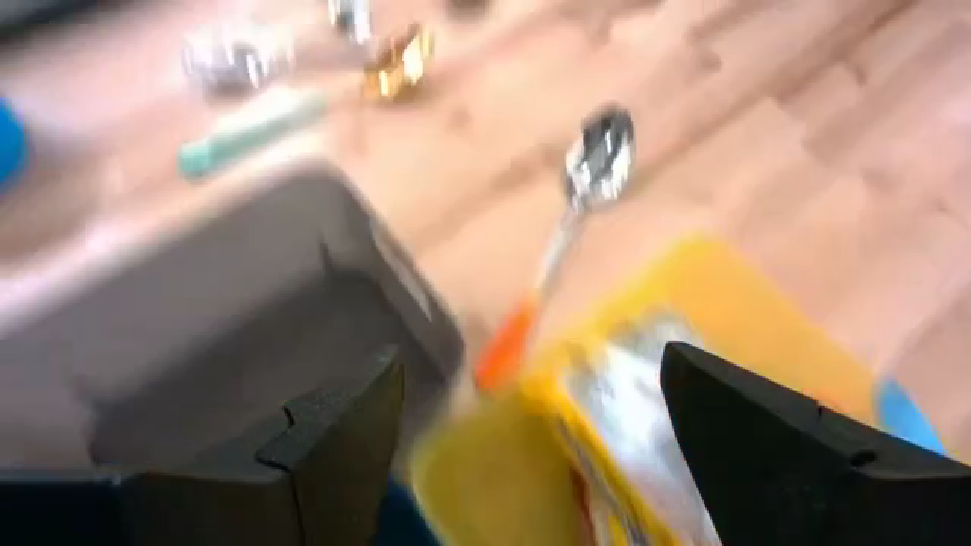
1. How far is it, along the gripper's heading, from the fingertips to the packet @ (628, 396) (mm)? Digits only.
90
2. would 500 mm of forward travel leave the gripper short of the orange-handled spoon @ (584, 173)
no
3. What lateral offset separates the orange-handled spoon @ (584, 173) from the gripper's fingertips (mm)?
52 to the right
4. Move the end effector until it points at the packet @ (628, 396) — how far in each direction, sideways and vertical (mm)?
51 to the right and 68 down
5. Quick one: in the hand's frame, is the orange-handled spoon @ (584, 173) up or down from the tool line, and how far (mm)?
9 up
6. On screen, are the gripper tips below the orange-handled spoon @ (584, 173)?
yes
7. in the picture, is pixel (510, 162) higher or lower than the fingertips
higher
